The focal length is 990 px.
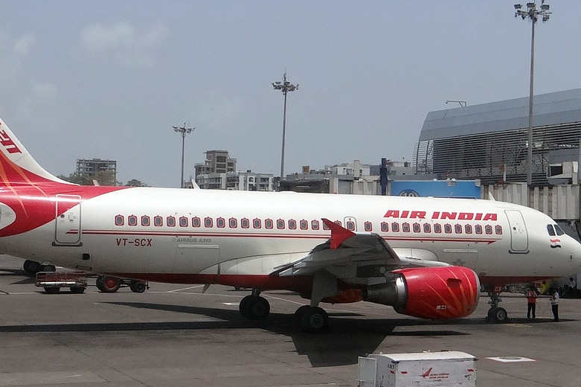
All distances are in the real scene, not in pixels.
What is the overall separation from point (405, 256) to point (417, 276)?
6.20 metres

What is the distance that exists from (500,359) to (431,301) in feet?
8.78

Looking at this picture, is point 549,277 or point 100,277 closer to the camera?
point 549,277

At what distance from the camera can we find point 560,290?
58.1 m

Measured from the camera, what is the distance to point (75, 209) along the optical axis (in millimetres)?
30429

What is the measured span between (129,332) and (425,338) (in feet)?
31.1

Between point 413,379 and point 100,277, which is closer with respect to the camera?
point 413,379

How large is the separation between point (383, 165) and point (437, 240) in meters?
36.1

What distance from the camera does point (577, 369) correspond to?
2527cm

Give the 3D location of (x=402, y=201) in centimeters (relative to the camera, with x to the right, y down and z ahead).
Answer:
(411, 29, 3569)

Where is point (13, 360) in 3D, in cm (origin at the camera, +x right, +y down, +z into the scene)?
(-684, 415, 2499)

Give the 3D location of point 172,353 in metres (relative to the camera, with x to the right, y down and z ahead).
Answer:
(-3.15, 4.31, 26.88)

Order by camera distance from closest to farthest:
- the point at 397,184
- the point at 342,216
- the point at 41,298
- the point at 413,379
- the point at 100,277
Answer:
the point at 413,379, the point at 342,216, the point at 41,298, the point at 100,277, the point at 397,184

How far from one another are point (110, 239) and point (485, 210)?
46.1 feet

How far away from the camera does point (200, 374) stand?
23287 mm

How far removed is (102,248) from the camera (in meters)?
30.7

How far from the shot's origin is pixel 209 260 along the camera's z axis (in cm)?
3181

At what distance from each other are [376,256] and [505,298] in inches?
916

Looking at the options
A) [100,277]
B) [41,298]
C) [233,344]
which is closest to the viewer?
[233,344]

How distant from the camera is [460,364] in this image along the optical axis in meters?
17.5

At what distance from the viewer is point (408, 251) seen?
34766 mm

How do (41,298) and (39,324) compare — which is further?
(41,298)

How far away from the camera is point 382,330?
33172mm
